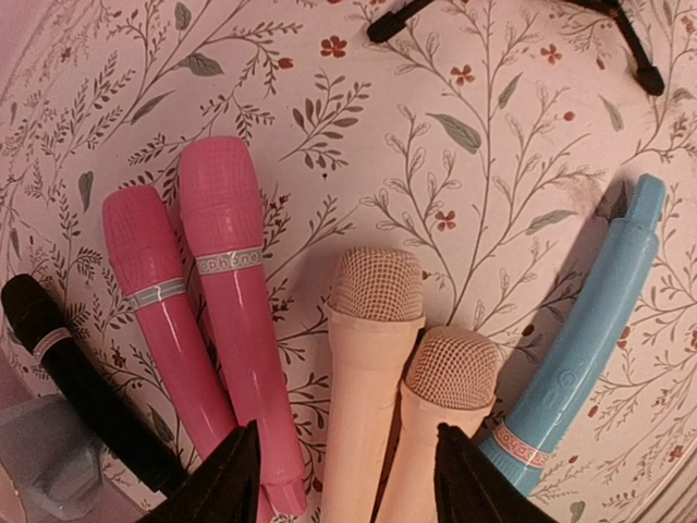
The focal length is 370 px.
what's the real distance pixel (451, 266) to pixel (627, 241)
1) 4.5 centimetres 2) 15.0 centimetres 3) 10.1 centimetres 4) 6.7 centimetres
3

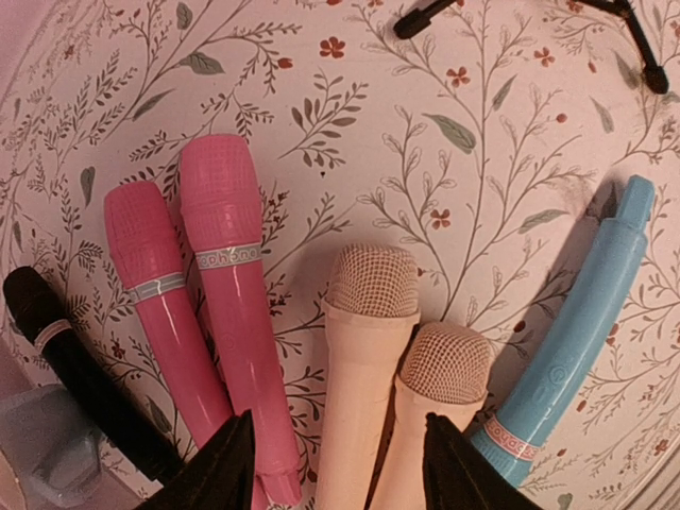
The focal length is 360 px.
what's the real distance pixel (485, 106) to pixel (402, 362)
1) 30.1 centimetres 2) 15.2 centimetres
2

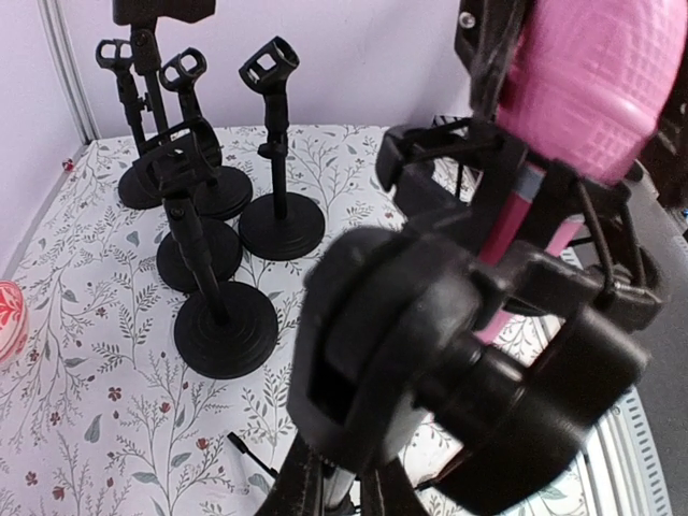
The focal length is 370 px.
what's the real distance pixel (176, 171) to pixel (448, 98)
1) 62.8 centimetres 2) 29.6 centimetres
1

